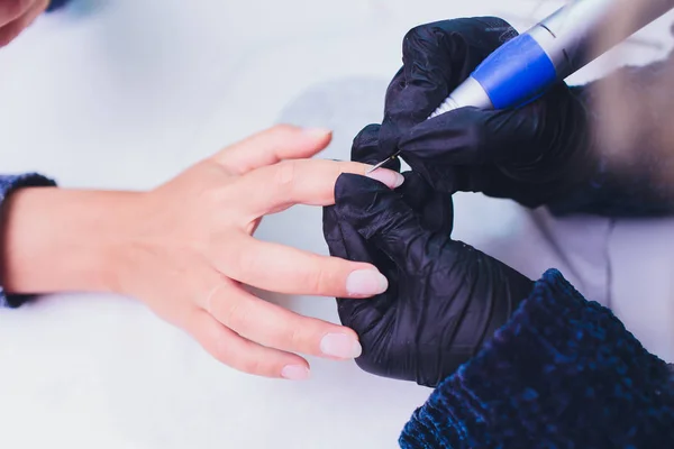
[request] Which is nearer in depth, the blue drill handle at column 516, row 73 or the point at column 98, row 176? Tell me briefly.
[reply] The blue drill handle at column 516, row 73, I think.
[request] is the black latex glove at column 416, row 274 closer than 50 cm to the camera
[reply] Yes
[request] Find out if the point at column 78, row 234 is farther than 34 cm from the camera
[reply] Yes
